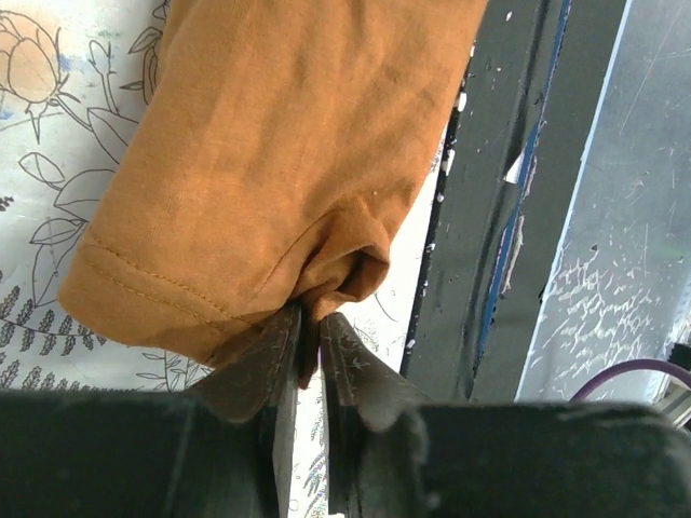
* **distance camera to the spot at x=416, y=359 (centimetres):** 23.6
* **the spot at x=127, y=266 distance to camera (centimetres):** 10.3
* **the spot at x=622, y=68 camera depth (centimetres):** 27.9
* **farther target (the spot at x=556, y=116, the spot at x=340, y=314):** spot at x=556, y=116
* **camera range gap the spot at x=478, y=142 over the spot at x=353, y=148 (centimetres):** 9.7
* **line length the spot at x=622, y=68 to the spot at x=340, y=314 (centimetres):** 25.3
